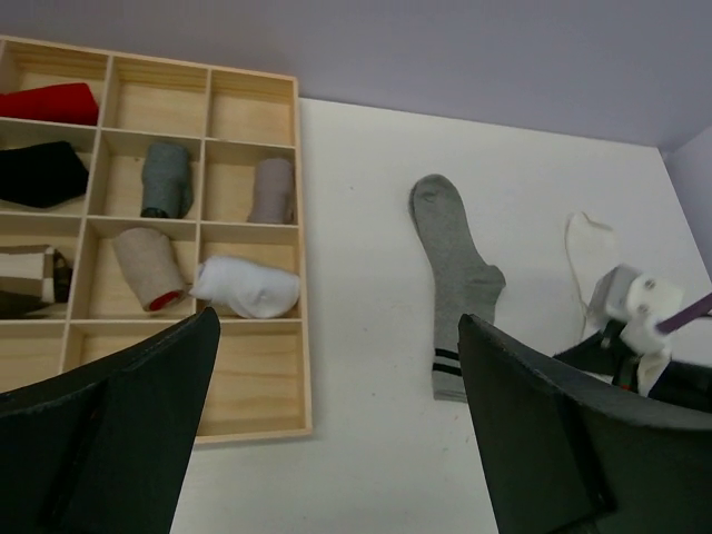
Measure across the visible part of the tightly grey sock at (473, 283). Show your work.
Physical size ≈ 9.5 cm
Endpoints: (435, 289), (504, 280)
Size in the image = √((504 − 435)² + (289 − 280)²) = 70 px
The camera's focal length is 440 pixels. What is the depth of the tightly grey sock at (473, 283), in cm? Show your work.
Depth = focal length × physical size / size in the image = 440 × 9.5 / 70 = 59.7 cm
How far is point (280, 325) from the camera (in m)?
0.461
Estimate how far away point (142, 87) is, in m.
0.557
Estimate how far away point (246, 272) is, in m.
0.446
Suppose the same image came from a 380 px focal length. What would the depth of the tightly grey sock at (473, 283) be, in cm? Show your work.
Depth = focal length × physical size / size in the image = 380 × 9.5 / 70 = 51.6 cm
